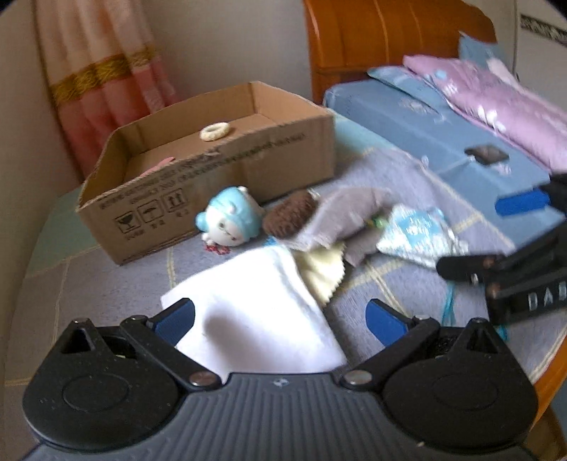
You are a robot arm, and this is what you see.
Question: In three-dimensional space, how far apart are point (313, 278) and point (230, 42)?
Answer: 107.7 centimeters.

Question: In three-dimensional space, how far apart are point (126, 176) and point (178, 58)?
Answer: 79.3 centimeters.

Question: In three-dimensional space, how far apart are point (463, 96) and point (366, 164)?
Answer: 71.9 centimeters.

